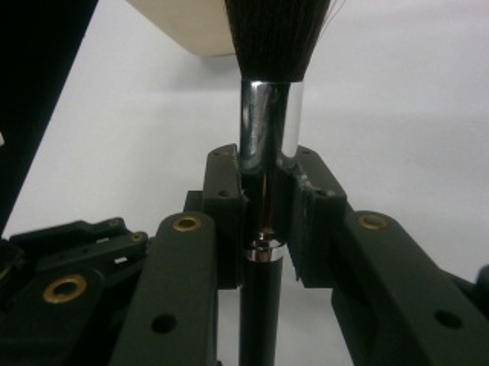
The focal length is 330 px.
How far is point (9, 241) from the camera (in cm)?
15.6
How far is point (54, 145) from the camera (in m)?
0.406
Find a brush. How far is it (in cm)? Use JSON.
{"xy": [275, 26], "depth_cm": 7.2}
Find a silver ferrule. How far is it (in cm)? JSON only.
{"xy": [271, 99], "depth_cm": 8.3}
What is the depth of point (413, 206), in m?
0.151
